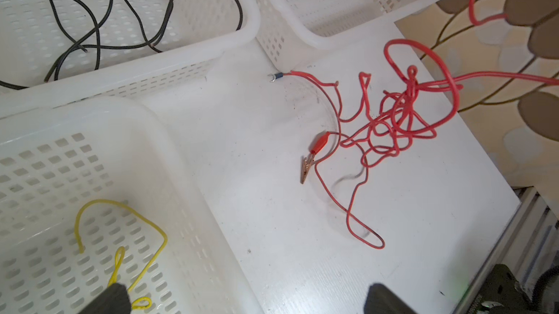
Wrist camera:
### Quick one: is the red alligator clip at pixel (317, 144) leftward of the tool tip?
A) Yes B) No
B)

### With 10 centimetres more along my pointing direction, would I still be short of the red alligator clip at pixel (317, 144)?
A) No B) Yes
B)

